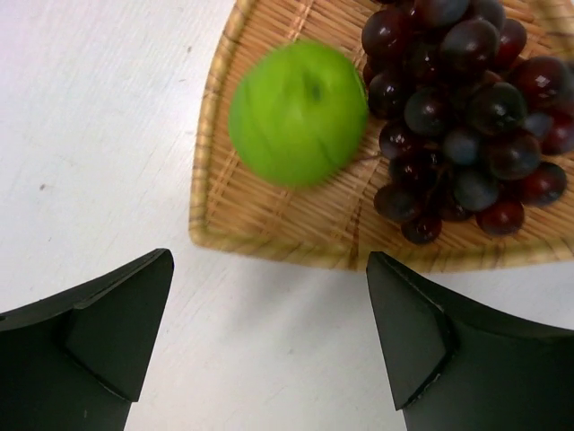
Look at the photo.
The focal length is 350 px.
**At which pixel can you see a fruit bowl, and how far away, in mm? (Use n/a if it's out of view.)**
(269, 229), 213 millimeters

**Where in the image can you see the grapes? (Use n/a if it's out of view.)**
(462, 108)

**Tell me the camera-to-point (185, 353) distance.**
273 millimeters

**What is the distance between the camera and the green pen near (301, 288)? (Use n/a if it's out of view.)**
n/a

